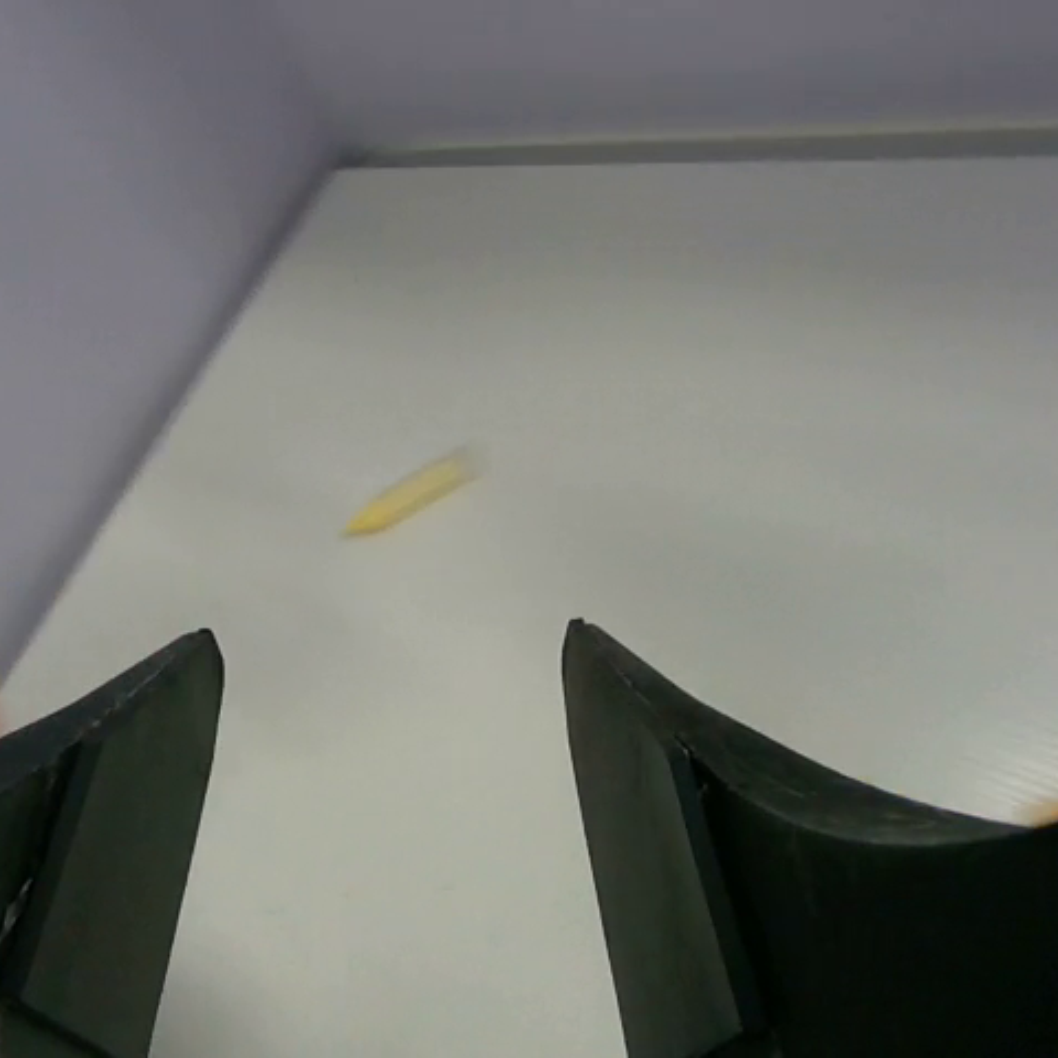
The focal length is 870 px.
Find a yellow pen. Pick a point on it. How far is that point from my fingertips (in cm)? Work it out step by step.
Where the fingertips would meet: at (390, 648), depth ~ 14.9 cm
Yellow pen: at (439, 479), depth ~ 57.2 cm
Ahead = object depth - fingertip depth = 57.2 - 14.9 = 42.3 cm
Right of the fingertips ~ 1.7 cm
Down from the fingertips ~ -5.6 cm
Straight-line distance = sqrt(ahead**2 + right**2 + down**2) = sqrt(42.3**2 + 1.7**2 + (-5.6)**2) = 42.7 cm
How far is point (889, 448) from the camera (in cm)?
44.8
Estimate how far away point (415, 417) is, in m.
0.618
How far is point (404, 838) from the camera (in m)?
0.465
